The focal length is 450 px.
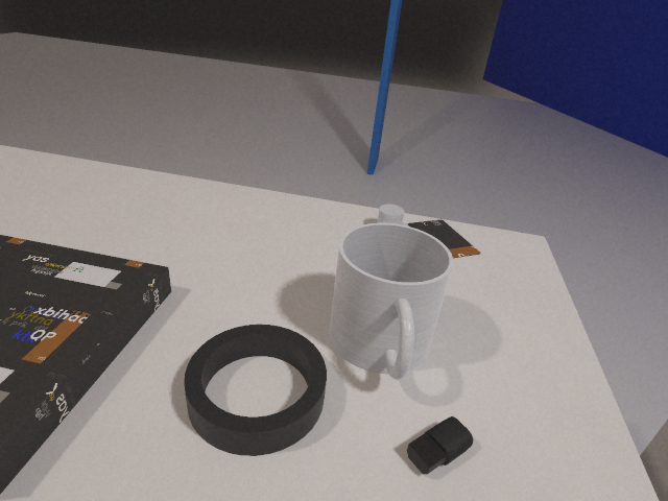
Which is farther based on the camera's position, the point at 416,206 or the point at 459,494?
the point at 416,206

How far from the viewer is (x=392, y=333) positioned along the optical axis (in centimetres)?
33.3

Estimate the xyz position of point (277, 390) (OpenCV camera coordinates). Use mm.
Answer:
(-42, 105, 332)

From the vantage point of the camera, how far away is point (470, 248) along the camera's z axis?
536 millimetres

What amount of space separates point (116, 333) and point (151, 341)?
0.031 m

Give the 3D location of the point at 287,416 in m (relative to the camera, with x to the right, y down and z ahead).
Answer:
(-0.030, 0.107, 0.286)

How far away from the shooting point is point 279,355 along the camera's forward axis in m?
0.357

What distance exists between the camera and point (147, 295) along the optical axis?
375 mm

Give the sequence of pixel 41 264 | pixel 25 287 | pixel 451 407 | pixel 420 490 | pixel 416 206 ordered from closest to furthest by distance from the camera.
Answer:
pixel 420 490 → pixel 451 407 → pixel 25 287 → pixel 41 264 → pixel 416 206

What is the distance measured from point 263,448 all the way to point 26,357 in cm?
17.2

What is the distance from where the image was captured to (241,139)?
106.88 inches

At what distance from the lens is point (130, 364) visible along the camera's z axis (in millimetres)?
340

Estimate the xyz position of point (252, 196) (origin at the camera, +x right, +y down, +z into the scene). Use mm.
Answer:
(-111, -73, 602)

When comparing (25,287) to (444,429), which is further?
(25,287)

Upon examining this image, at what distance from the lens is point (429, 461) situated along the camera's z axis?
0.916ft

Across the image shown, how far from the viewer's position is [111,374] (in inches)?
13.04

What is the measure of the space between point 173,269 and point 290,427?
0.756ft

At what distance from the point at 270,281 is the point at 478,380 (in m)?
0.213

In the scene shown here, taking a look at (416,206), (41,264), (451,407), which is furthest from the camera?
(416,206)

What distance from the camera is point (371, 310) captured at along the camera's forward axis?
327 mm

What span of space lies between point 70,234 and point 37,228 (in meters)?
0.040

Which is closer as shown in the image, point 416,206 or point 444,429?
point 444,429

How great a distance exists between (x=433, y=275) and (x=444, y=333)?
6.3 centimetres
